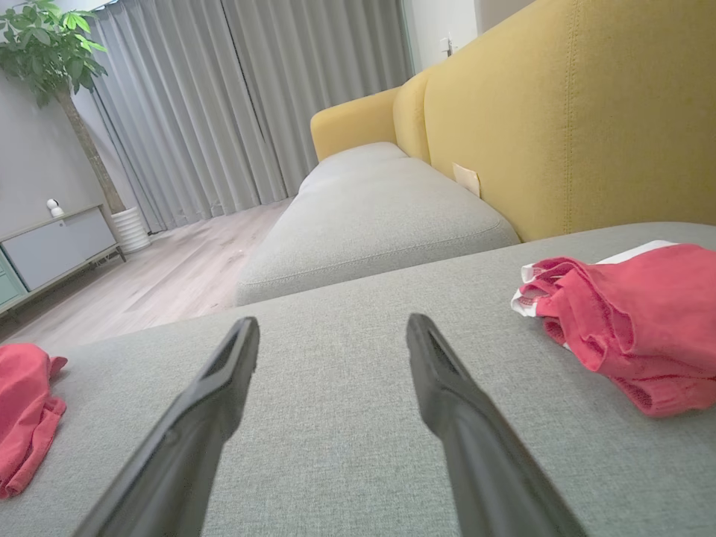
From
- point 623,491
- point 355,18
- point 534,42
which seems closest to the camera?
point 623,491

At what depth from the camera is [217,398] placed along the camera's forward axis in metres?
0.07

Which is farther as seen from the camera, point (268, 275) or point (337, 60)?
point (337, 60)

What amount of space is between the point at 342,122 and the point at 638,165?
2.49 metres

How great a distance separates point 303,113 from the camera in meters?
3.58

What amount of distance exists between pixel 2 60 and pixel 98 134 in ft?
3.31

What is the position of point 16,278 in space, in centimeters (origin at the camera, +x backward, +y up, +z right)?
(-193.1, -5.0, -197.5)

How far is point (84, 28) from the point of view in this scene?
2795 mm

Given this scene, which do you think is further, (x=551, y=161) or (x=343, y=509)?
(x=551, y=161)

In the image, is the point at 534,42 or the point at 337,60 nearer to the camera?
the point at 534,42

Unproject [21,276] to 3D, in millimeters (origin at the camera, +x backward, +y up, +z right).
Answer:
(-1947, -37, -1955)

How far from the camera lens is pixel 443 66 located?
1.26 metres

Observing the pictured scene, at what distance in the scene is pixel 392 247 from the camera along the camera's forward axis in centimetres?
67.5

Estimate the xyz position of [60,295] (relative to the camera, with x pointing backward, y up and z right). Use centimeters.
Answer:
(-236.9, -18.3, -207.3)

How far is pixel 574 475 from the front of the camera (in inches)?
7.26

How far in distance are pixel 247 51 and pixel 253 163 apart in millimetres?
966

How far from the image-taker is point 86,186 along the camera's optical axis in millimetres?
3131

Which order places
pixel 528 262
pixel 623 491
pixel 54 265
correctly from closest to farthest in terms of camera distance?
1. pixel 623 491
2. pixel 528 262
3. pixel 54 265

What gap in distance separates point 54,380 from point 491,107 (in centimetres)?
86.2

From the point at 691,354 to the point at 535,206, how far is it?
0.51 meters

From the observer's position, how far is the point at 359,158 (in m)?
2.01

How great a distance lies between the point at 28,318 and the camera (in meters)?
2.05

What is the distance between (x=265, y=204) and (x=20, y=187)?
201.7cm
